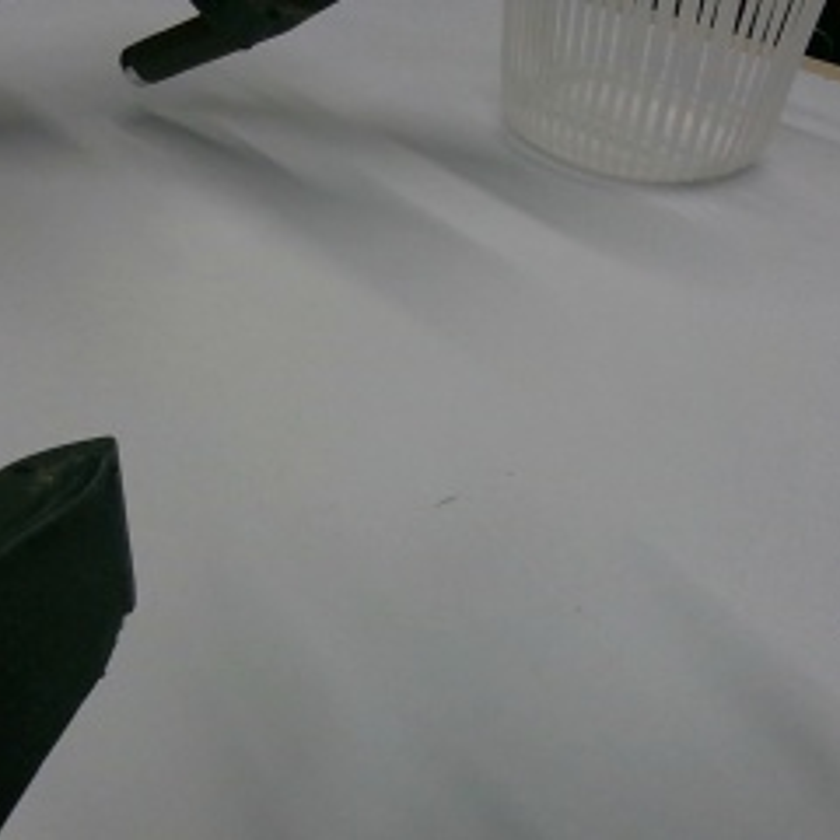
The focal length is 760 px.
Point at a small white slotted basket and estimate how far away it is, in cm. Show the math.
Location: (645, 78)
Endpoints: (505, 91), (785, 91)
Apparent size = 785 - 505 = 280 px
Real size ~ 11.7 cm
Distance from the camera = focal length * real size / apparent size = 760 * 11.7 / 280 = 31.8 cm
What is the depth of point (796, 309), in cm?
25.7
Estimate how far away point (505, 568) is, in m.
0.17
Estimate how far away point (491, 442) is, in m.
0.20
